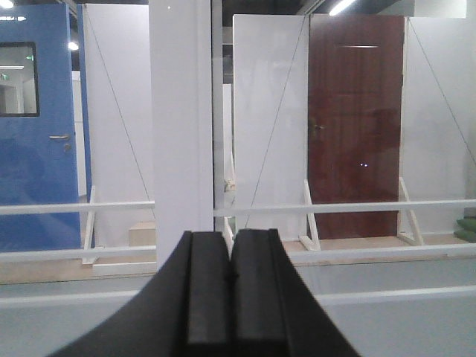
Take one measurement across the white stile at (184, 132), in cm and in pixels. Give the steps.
True size ≈ 7.8 cm
Edges: (153, 133), (212, 132)
Size in the image = √((212 - 153)² + (133 - 132)²) = 59 px
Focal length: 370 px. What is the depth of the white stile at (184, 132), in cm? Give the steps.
Depth = focal length · true size / size in the image = 370 · 7.8 / 59 = 48.9 cm
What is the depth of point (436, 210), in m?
0.531
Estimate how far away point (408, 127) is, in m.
0.526
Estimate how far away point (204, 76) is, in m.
0.479
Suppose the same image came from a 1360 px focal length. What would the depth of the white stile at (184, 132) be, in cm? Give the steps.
Depth = focal length · true size / size in the image = 1360 · 7.8 / 59 = 179.8 cm
